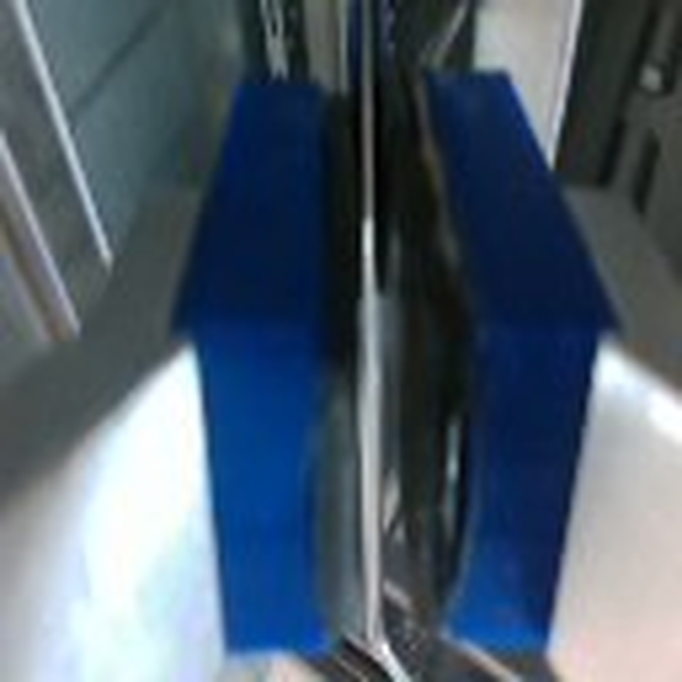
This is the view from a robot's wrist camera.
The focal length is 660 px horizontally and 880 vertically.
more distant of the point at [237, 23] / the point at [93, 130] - The point at [237, 23]
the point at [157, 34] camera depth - 148 mm
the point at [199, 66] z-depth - 164 mm
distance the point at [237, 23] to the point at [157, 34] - 32 mm
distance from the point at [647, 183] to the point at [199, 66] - 136 mm
